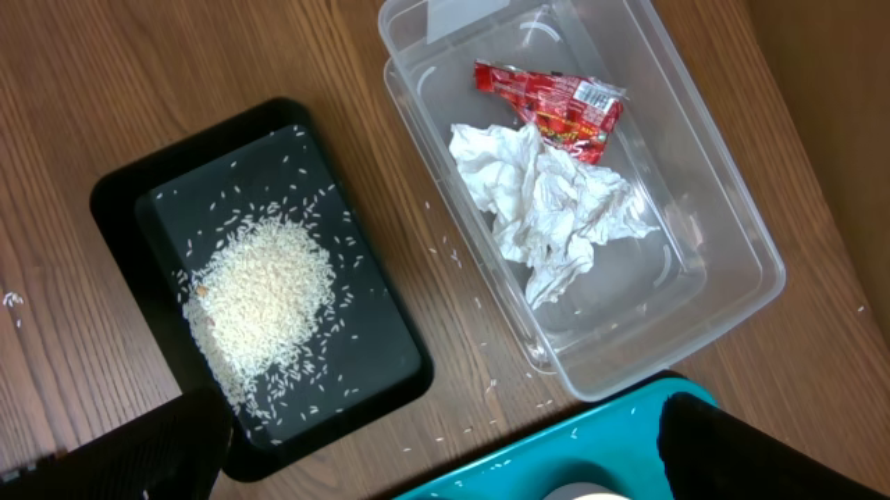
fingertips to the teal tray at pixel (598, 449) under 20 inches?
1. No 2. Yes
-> 2
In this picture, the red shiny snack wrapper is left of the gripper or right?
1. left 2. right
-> 2
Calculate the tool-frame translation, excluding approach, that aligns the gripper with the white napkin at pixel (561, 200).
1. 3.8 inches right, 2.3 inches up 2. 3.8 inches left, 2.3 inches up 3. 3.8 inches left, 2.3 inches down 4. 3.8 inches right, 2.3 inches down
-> 4
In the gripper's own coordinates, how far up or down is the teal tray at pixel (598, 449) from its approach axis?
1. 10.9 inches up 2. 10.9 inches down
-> 2
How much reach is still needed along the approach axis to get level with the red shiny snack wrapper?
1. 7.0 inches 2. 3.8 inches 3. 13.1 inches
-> 3
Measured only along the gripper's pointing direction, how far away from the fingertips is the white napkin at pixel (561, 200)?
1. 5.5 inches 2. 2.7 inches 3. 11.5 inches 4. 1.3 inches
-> 3
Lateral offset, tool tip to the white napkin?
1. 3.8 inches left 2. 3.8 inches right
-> 2
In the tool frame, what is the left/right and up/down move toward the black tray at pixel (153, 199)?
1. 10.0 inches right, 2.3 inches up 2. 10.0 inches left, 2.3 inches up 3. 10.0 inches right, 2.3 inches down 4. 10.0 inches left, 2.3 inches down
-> 4
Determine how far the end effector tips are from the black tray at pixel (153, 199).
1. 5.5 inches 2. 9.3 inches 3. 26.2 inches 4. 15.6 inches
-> 4
